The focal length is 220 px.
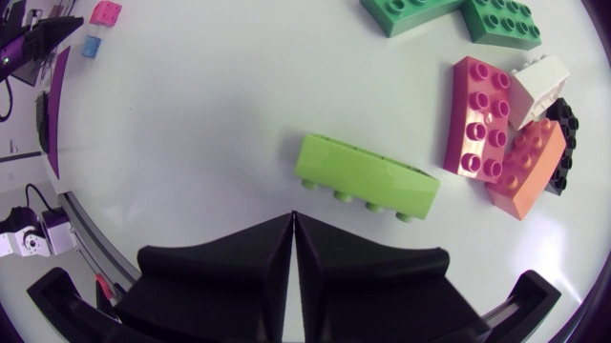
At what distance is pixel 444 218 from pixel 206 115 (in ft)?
0.549

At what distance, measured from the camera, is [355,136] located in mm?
115

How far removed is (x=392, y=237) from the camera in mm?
116

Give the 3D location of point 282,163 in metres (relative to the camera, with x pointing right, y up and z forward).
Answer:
(-0.009, -0.002, 0.128)

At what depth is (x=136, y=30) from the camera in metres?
0.155

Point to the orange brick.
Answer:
[527, 167]

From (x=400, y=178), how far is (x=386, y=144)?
35 mm

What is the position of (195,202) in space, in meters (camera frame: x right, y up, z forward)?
(-0.077, -0.032, 0.150)

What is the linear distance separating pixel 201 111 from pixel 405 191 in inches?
5.25

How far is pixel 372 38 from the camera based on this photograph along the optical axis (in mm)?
105

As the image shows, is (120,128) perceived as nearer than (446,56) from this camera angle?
No

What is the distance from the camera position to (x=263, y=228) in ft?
0.318

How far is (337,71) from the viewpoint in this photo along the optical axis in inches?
4.46

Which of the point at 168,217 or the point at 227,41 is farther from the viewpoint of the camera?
the point at 168,217

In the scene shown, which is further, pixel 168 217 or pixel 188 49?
pixel 168 217

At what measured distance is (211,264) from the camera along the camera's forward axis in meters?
0.045

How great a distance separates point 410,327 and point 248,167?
0.120m

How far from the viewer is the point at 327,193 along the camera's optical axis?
123mm
